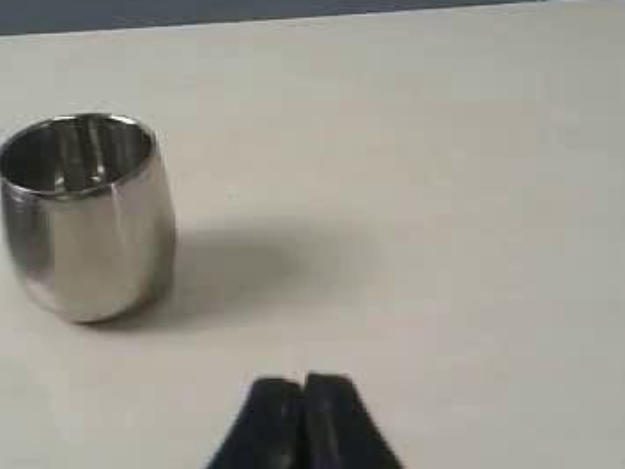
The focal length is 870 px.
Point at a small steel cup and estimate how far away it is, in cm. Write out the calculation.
Location: (123, 255)
Edge pixels: (67, 115), (108, 318)
Apparent span = √((108 - 67)² + (318 - 115)²) = 207 px
Physical span ≈ 9.3 cm
Depth = focal length · physical span / apparent span = 870 · 9.3 / 207 = 39.1 cm
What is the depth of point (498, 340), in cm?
37.9
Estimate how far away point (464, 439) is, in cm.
33.6
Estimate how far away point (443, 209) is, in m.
0.459
